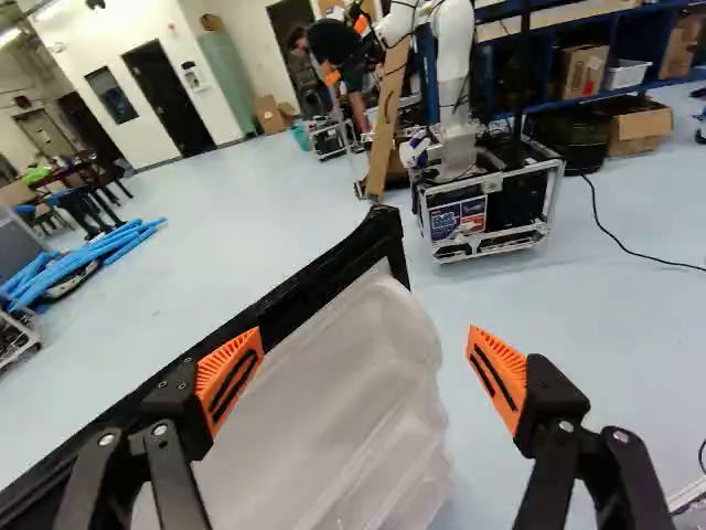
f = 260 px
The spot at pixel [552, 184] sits 1.09 m from the camera.
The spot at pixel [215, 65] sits 4.67 m from the camera.
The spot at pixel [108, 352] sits 1.53 m from the camera.
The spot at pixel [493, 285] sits 1.21 m from the camera.
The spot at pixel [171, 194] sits 3.85 m from the camera.
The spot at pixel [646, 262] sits 1.10 m from the camera.
